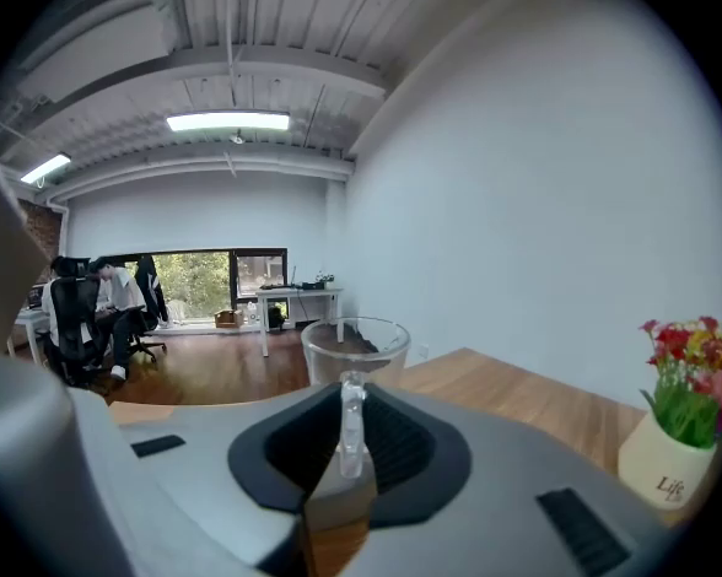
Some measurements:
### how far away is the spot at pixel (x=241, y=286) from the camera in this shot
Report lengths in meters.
2.971 meters

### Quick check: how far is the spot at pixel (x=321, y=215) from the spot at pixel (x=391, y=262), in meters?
2.135 meters

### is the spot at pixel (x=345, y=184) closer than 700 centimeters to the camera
yes

